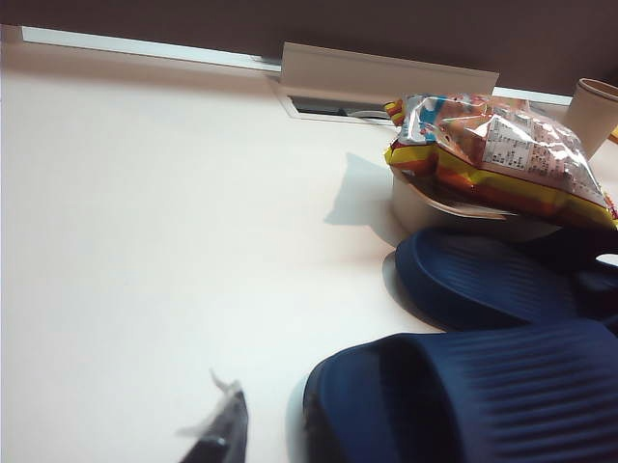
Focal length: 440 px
Q: For the surface at column 555, row 291 and the surface at column 168, row 285, how much farther from the camera is the first?
A: 48 millimetres
B: 140 millimetres
C: 69 millimetres
D: 98 millimetres
A: A
Q: How much further from the lens than the surface at column 428, row 299 is the surface at column 322, row 47?
A: 122 millimetres
B: 303 millimetres
C: 193 millimetres
D: 478 millimetres
A: B
Q: For the surface at column 485, row 47 and the surface at column 421, row 241, whose distance to the camera is larger?
A: the surface at column 485, row 47
B: the surface at column 421, row 241
A: A
